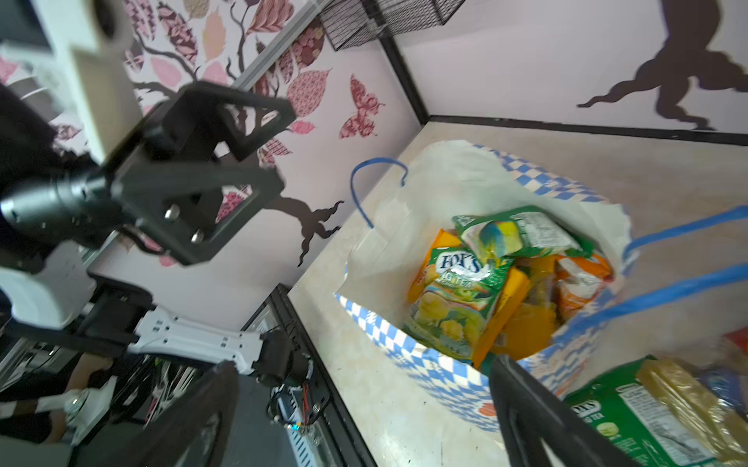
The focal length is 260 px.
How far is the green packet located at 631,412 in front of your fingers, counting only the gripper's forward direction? 11.2 centimetres
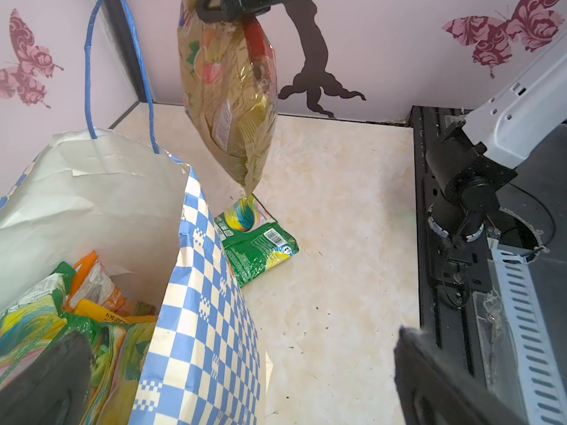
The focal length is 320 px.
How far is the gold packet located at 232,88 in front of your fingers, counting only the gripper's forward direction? 29.1 centimetres
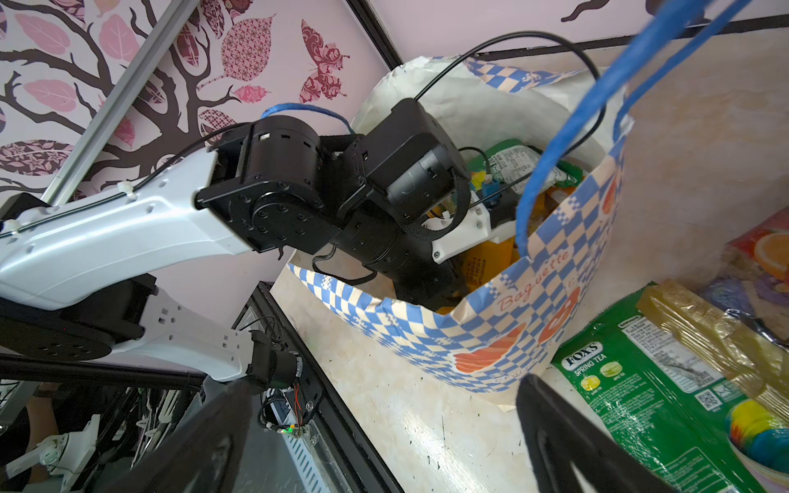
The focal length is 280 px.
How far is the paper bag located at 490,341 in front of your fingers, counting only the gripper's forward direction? 7.0 centimetres
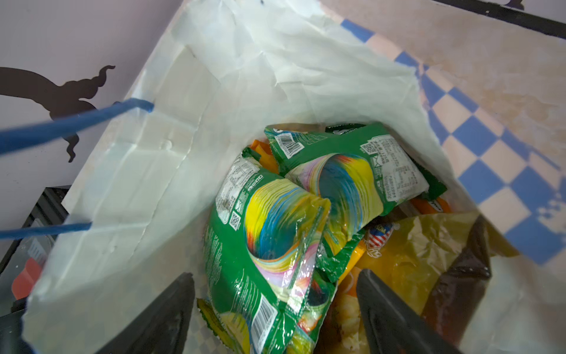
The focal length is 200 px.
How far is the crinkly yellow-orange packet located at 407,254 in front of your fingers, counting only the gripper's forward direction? 4.6 centimetres
